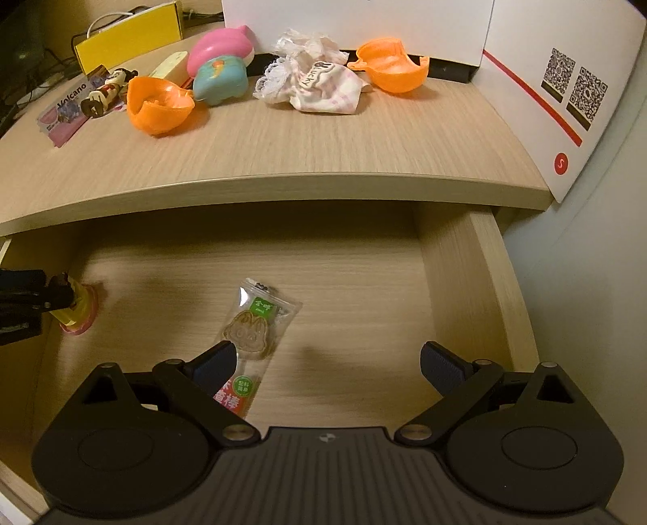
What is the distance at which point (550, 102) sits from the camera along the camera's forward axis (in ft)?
0.347

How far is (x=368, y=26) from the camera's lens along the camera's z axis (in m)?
0.180

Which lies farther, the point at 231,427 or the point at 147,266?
the point at 147,266

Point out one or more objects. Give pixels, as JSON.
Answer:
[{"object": "crumpled cloth", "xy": [319, 87]}, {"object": "open wooden drawer", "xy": [457, 282]}, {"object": "small toy", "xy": [81, 311]}, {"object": "teal toy", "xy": [220, 79]}, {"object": "clear lollipop packet", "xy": [253, 330]}]

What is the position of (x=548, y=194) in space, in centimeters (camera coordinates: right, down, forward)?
(12.1, -4.7, 12.8)

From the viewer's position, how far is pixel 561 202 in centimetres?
12.0

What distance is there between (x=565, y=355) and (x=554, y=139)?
0.118 meters

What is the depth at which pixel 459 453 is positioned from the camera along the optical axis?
48mm

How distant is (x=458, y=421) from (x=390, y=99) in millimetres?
194

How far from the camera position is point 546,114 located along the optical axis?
11.3 centimetres

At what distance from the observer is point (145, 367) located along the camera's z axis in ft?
0.630

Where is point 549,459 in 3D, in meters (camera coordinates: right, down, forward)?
(0.043, 0.035, 0.038)

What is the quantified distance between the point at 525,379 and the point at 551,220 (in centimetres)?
10.6

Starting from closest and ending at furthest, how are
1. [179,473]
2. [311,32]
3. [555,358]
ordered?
[179,473]
[555,358]
[311,32]

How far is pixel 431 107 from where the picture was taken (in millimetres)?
171

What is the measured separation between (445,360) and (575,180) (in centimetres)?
11.3

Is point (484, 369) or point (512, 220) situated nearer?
point (484, 369)

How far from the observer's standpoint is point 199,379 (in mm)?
89
